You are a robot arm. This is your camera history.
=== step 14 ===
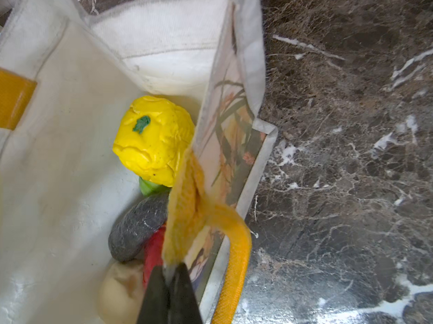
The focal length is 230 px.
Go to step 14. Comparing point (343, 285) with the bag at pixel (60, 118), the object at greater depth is point (343, 285).
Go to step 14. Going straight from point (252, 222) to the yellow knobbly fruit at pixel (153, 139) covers 17.7 cm.
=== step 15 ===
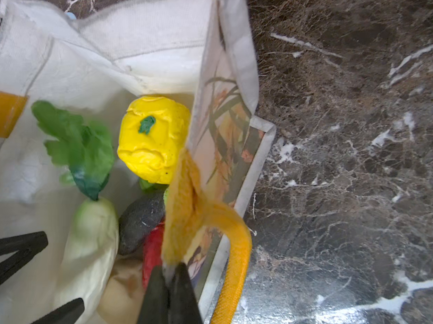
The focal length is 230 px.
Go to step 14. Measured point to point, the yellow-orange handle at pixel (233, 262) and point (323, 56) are 27.3 cm apart.
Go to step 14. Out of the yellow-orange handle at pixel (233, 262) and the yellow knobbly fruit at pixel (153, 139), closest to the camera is the yellow-orange handle.
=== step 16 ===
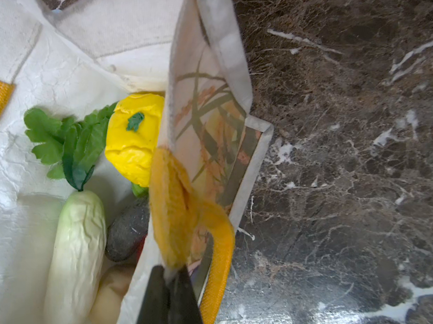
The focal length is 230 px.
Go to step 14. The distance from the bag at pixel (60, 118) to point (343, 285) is 31.4 cm.
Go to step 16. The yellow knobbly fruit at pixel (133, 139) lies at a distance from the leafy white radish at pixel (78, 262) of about 13.9 cm.
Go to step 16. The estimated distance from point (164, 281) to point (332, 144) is 24.5 cm.
